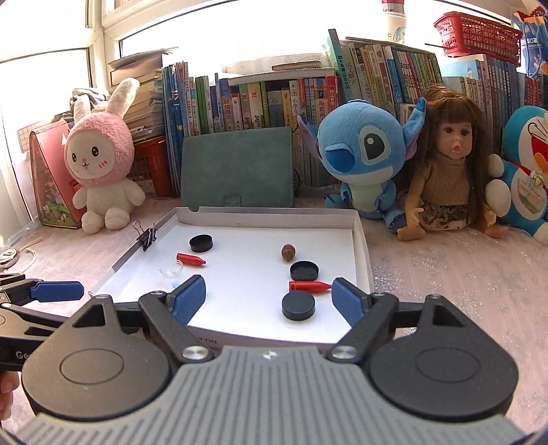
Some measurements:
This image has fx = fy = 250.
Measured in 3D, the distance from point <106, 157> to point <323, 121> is 386 millimeters.
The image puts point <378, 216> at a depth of 390 millimeters.
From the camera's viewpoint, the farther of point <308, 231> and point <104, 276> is point <308, 231>.
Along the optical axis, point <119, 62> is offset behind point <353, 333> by 367 millimeters.
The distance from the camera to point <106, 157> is 390 millimeters.
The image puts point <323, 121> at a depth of 361 millimeters.
